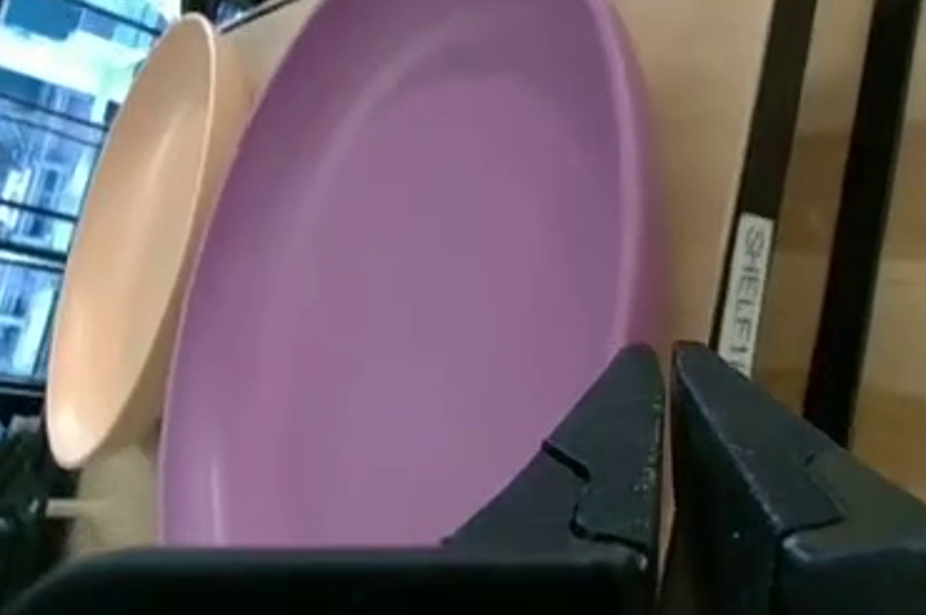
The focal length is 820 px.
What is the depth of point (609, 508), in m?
0.06
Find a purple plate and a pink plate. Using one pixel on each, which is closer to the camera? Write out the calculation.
Purple plate: pixel (434, 238), depth: about 22.0 cm
Pink plate: pixel (131, 238), depth: about 39.4 cm
Comparison: 22.0 < 39.4
Closer: purple plate
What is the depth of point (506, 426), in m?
0.18
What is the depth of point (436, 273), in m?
0.22
